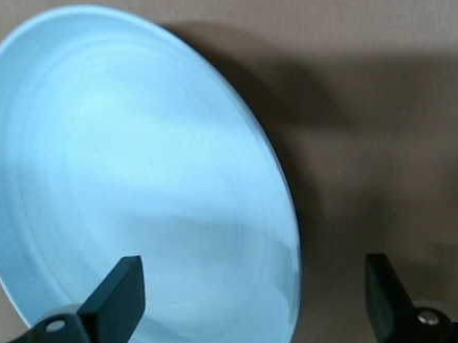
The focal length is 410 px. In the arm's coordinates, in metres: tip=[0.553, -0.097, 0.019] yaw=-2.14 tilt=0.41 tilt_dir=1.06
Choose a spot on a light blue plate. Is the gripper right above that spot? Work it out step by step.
Light blue plate: at (114, 147)
Where the gripper would land: (271, 246)
Gap right in the picture ~ -0.089 m
Gap up in the picture ~ 0.038 m
Picture right, in the arm's axes = (cos(yaw), sin(yaw)) = (cos(-2.14), sin(-2.14)) = (-0.539, -0.842)
Picture up, in the arm's axes = (-sin(yaw), cos(yaw)) = (0.842, -0.539)
Move = gap right * picture right + gap up * picture up = -0.089 * (-0.539, -0.842) + 0.038 * (0.842, -0.539) = (0.080, 0.054) m
Target = tip + move = (0.553, -0.097) + (0.080, 0.054) = (0.633, -0.043) m
Distance to move = sqrt(0.080**2 + 0.054**2) = 0.097 m
Lined up (within 0.02 m)? 0.097 >= 0.02, so no
